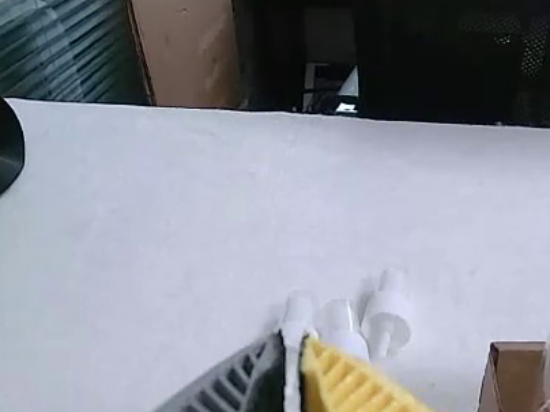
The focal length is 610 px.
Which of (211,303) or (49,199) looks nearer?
(211,303)

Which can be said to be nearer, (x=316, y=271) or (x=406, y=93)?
(x=316, y=271)

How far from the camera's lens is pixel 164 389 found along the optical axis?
29.0cm

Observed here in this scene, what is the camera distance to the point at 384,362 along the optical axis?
0.954 ft

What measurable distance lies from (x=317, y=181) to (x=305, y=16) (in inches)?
62.14

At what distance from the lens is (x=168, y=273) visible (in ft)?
1.192

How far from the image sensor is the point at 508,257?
350mm

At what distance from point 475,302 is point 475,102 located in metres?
0.481

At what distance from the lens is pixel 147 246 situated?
387 mm

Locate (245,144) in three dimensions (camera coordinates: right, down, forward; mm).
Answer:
(-22, -48, 482)

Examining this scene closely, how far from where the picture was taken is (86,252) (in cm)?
38.7

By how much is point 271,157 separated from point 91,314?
0.184m

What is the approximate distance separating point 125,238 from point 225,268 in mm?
74

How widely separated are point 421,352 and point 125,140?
0.308 metres

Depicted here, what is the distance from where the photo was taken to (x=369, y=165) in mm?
447

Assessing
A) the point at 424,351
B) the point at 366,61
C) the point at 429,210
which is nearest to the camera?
the point at 424,351

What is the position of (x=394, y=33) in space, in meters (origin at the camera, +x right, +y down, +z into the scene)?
(0.139, -0.202, 0.715)

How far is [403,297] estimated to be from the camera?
1.027 ft

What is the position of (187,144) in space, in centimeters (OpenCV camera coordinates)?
(-6.8, -4.8, 49.1)

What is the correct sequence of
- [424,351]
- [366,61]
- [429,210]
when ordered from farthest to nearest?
1. [366,61]
2. [429,210]
3. [424,351]

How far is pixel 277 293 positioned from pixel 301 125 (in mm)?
200

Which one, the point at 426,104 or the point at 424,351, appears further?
the point at 426,104

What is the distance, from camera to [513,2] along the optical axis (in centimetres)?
65.1
